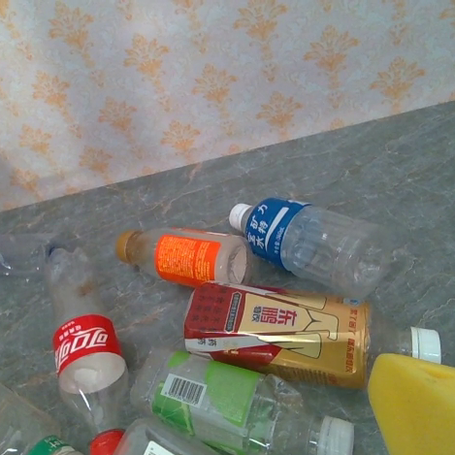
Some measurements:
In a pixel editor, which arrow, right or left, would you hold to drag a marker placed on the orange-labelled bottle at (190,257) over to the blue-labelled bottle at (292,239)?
right

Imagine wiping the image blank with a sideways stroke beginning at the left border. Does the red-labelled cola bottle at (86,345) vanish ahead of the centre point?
yes

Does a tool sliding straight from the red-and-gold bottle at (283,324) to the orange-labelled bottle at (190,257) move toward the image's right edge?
no

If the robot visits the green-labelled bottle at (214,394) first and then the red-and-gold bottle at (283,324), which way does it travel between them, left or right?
right

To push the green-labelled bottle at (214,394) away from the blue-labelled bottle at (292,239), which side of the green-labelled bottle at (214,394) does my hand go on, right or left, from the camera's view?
right

